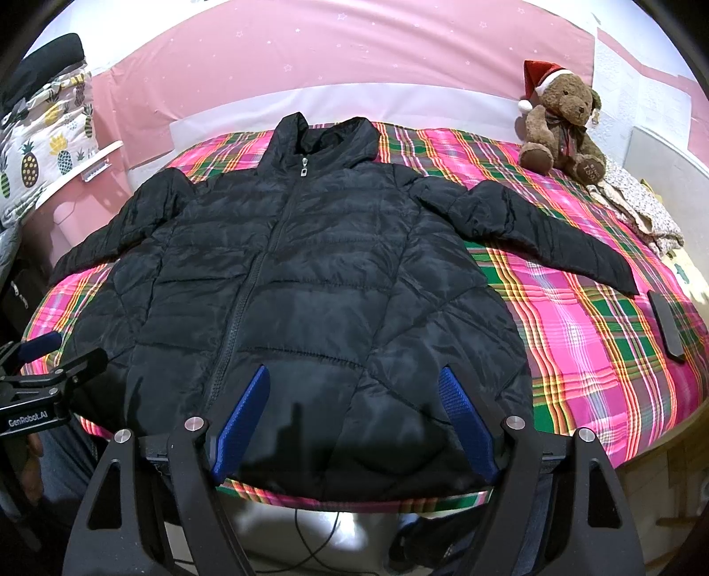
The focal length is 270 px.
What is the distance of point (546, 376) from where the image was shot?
8.35 inches

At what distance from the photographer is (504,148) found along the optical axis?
0.72 m

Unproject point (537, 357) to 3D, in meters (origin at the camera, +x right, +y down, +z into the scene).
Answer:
(0.189, 0.061, 0.228)

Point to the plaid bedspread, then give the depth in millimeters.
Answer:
(576, 319), 260 millimeters

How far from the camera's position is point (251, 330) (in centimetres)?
21.9

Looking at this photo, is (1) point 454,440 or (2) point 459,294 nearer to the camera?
(1) point 454,440

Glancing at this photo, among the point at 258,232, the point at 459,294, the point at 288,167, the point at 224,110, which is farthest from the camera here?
the point at 224,110

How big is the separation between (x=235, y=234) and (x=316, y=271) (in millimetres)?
148

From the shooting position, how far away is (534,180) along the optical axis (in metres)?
0.59

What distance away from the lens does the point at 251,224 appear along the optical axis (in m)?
0.35

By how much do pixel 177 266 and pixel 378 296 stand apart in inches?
9.53

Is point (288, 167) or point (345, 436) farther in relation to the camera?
point (288, 167)

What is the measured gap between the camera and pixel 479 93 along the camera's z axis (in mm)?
678

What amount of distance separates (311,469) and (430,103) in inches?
40.26

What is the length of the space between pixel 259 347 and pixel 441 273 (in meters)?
0.19

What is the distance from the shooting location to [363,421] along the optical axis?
0.17 meters

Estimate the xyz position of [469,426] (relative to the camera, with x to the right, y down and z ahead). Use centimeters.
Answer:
(3.9, 4.3, 7.8)

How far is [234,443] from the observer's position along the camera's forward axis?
0.230 feet
